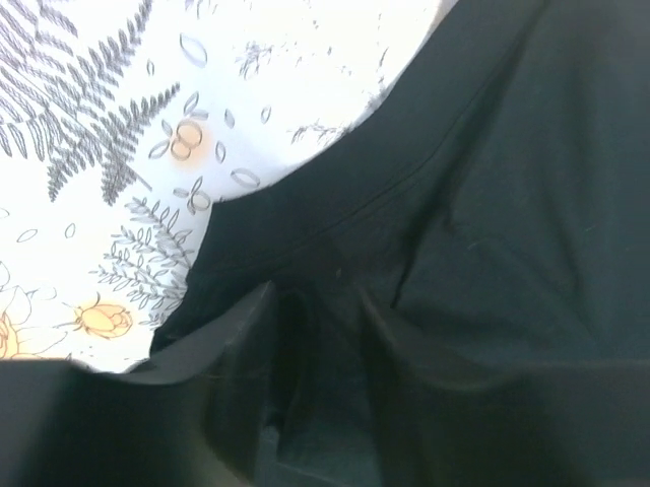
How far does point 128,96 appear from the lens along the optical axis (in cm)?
13.2

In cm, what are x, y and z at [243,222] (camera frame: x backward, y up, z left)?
(-15.2, 0.9, 2.8)

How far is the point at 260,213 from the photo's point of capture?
0.15 m

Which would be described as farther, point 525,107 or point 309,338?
point 309,338

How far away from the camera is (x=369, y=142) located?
5.78 inches

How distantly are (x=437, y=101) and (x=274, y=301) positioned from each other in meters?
0.09

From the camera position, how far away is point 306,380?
0.596ft

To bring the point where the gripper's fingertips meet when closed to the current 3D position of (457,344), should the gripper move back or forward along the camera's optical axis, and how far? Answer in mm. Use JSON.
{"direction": "forward", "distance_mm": 31}

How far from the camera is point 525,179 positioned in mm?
158

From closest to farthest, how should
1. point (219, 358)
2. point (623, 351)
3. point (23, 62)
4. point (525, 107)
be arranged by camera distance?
point (219, 358) → point (23, 62) → point (525, 107) → point (623, 351)

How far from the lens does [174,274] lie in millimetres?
158

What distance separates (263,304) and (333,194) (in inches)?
2.05

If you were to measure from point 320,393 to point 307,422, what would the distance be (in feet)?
0.05

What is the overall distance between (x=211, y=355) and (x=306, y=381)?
10.8 centimetres

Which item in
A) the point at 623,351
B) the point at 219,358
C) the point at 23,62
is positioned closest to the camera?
the point at 219,358

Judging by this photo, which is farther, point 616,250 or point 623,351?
point 623,351

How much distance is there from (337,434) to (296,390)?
0.105 feet

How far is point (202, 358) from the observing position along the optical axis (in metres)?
0.08

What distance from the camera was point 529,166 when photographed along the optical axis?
6.15 inches

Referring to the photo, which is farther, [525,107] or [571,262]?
[571,262]

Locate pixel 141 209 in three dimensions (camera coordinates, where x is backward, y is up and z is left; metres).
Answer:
(-0.147, 0.014, 0.065)

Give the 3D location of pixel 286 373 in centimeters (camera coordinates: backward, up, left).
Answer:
(-18.0, -5.7, 1.4)

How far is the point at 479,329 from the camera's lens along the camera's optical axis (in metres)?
0.18

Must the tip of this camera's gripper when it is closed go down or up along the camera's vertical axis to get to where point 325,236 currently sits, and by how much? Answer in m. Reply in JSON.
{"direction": "up", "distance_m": 0.022}

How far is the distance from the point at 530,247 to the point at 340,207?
0.09 m

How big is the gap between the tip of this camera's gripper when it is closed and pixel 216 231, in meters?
0.04

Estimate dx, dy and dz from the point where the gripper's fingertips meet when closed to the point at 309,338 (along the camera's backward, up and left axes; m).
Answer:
(-0.025, -0.022, 0.002)
